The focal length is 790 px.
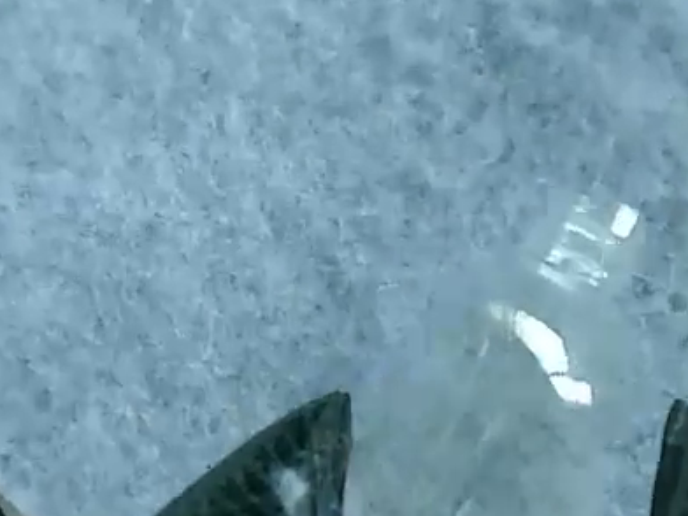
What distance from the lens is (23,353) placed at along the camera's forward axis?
17.0 cm

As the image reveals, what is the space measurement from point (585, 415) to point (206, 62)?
0.10 metres

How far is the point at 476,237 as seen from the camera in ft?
0.50

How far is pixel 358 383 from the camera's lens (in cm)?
15.4

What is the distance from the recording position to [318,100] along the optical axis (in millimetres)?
161

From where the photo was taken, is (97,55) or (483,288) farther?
(97,55)

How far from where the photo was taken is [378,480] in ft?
0.50

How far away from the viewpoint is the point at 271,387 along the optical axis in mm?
158

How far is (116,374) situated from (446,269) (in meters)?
0.07

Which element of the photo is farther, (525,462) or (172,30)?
(172,30)

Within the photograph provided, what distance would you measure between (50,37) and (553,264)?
11.6 centimetres

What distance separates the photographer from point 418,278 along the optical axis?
15.3 cm

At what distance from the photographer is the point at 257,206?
0.532ft

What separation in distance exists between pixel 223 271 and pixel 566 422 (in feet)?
0.24

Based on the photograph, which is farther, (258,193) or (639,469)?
(258,193)

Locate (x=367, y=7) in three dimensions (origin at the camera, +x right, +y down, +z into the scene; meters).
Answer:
(0.005, -0.050, 0.161)

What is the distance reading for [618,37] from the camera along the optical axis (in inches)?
5.86

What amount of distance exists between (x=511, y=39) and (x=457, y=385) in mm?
68

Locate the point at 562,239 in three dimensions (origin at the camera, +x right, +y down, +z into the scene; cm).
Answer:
(4.2, -0.4, 14.8)

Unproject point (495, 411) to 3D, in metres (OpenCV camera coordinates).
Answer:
(0.029, 0.029, 0.147)

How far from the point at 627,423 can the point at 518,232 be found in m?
0.04
